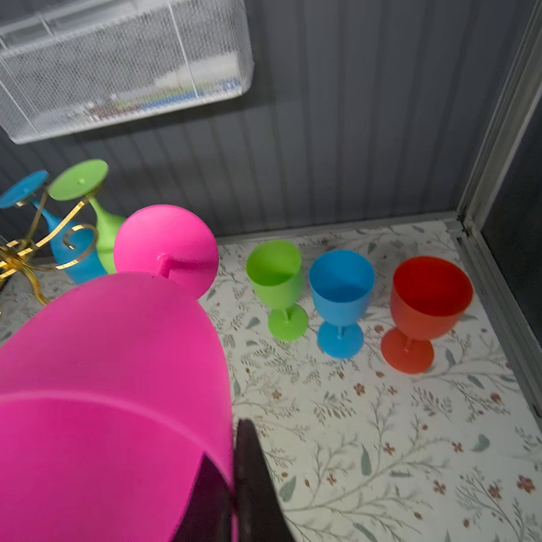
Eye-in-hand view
Please state how far the green cup at pixel x=276, y=288 has to travel left/right, up/down and forward/back, in directions relative to the camera, to get to the blue cup at pixel x=342, y=272. I need it in cm. Count left and up and forward as positive. -> [-9.7, 2.1, 1.3]
Would the blue cup at pixel x=342, y=272 turn out narrow enough for fingers spreading to 14 cm? -> yes
Compared with 17 cm, is the green cup at pixel x=276, y=288 narrower? -> yes
